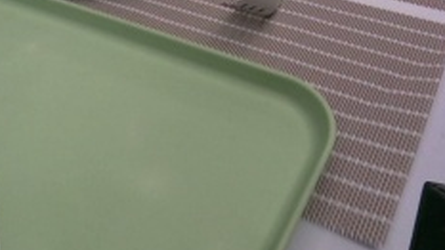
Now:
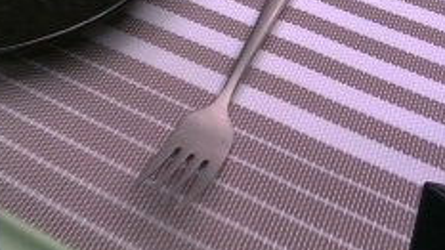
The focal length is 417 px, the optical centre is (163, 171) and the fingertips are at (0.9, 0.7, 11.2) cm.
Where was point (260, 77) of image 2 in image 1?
out of view
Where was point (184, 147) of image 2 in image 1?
[249, 3]
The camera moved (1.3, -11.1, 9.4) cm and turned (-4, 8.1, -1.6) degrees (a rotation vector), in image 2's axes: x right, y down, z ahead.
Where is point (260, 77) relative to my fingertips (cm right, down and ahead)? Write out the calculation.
Same point in image 1: out of view, so can't triangulate
Depth ≈ 18.1 cm
Right of the camera = (x - centre x) × depth / focal length = (260 - 163) × 18.1 / 417 = 4.2 cm
Down from the camera = (y - centre y) × depth / focal length = (77 - 171) × 18.1 / 417 = -4.1 cm
Offset = (right, down, depth) - fingertips = (4.2, -4.1, 18.1) - (0.9, 0.7, 11.2) = (3.3, -4.8, 6.9) cm
Between the fingers? no
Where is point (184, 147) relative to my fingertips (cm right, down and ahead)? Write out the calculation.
Same point in image 1: (249, 3)
Lens distortion: small
Corrected for the turn = (249, 3) rotated by (4, -8.1, 1.6) degrees = (196, -26)
Parallax in y = -26 - 147 = -173 px
Pixels from centre = -26 - 171 = -197 px
Depth = (focal length × move down - pixels from centre × move ahead) / parallax = (417 × (-11.1) - (-197) × 9.4) / (-173) = (-4628.7 - (-1851.8)) / (-173) = -2776.9 / (-173) = 16.1 cm
Right of the camera = (x - centre x) × depth / focal length = (184 - 163) × 16.1 / 417 = 0.8 cm
Down from the camera = (y - centre y) × depth / focal length = (147 - 171) × 16.1 / 417 = -0.9 cm
Offset = (right, down, depth) - fingertips = (0.8, -0.9, 16.1) - (0.9, 0.7, 11.2) = (-0.1, -1.6, 4.9) cm
Between the fingers? no
